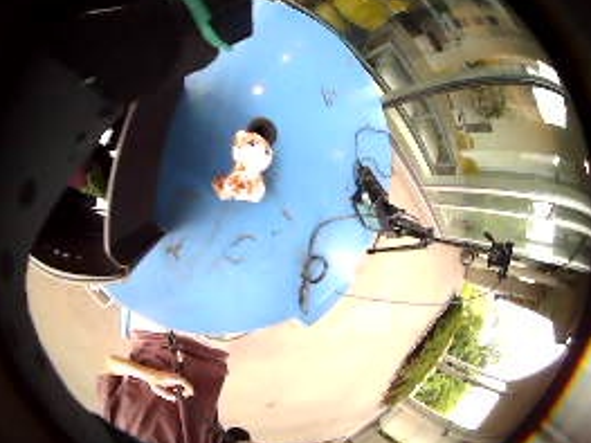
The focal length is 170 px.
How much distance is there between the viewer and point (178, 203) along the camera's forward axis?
0.298m

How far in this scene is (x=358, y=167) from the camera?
20.96 inches

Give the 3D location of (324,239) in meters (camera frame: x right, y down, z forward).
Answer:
(0.090, 0.056, 0.519)

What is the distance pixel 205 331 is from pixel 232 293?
14.4cm

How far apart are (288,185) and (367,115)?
0.415m

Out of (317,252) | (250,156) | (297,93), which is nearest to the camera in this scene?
(250,156)

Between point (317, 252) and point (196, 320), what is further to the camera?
point (317, 252)

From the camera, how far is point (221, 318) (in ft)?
1.276

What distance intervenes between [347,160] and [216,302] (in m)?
0.548

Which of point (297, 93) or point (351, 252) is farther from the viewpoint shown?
point (351, 252)

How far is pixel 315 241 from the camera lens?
504mm

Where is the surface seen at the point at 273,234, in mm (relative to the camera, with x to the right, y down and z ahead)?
(-56, 34, 424)

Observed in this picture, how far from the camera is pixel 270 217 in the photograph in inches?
16.16

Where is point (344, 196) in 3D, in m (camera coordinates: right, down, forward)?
(0.158, -0.078, 0.526)

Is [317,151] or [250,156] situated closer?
[250,156]

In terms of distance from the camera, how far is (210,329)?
37.7 cm

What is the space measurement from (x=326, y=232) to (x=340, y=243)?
79 mm

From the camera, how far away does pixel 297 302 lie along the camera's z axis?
0.508 meters

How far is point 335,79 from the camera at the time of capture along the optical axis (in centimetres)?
42.2

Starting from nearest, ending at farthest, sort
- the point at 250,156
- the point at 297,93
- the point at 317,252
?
the point at 250,156
the point at 297,93
the point at 317,252

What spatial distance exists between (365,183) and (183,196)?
494 mm

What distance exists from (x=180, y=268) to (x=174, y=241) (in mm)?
64

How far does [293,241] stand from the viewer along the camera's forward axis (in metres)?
0.460
